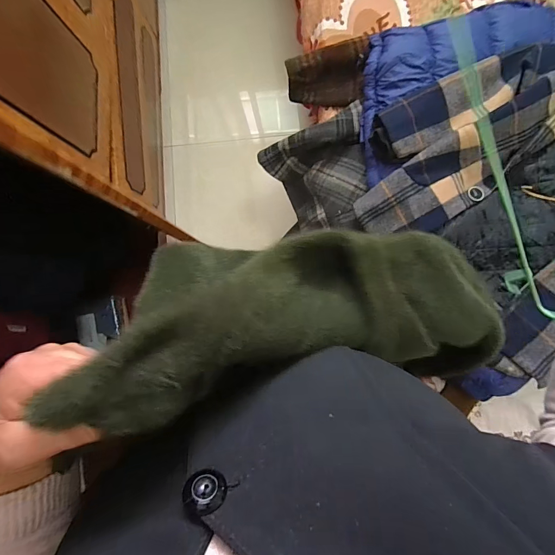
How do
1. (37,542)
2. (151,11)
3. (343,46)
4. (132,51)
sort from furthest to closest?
(151,11) > (132,51) > (343,46) > (37,542)

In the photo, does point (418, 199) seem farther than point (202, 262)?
Yes

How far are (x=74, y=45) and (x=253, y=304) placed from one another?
0.893 metres

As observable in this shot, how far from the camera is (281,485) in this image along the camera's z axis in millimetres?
191

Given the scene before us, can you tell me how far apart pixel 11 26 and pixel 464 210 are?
3.012 ft

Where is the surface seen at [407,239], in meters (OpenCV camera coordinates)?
(0.136, -0.040, 0.360)

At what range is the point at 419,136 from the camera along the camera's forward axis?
0.612 m

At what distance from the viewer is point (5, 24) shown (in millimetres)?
642

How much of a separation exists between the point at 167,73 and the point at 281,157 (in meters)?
1.003

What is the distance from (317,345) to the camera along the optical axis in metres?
0.286

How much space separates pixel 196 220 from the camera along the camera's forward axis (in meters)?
1.541

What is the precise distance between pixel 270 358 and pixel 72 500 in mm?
201

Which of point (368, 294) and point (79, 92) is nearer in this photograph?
point (368, 294)

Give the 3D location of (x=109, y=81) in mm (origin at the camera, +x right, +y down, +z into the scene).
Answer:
(-462, -538, 942)

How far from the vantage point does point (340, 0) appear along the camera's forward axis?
2.708 feet

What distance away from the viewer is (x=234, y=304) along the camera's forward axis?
235 mm

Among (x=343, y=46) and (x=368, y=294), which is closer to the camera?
(x=368, y=294)

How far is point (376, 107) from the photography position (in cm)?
66.8

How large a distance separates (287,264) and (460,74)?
0.571 meters

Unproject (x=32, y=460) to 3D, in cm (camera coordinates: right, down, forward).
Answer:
(-13.4, 10.0, 18.7)

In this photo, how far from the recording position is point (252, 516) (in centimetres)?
18.1

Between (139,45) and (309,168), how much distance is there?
887 millimetres

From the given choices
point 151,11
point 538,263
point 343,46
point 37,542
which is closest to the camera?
point 37,542
